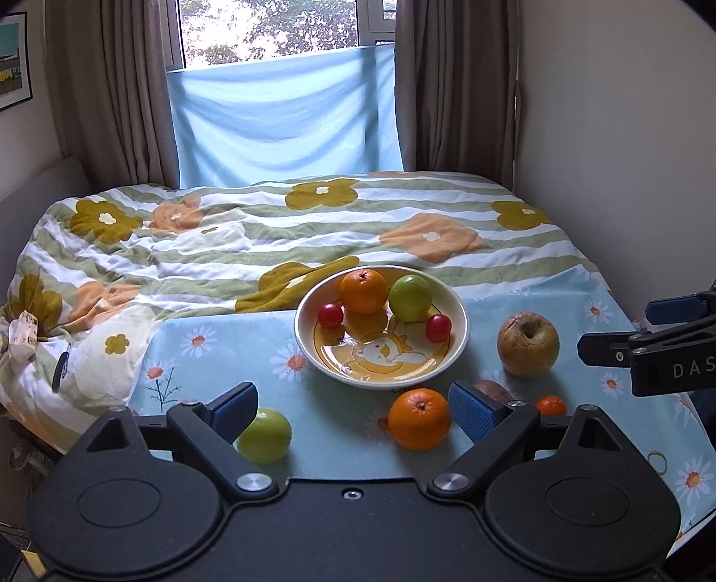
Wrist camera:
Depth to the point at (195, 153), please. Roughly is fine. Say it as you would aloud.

one thousand four hundred twenty-six millimetres

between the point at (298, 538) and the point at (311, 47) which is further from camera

the point at (311, 47)

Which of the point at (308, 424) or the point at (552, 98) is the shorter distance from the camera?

the point at (308, 424)

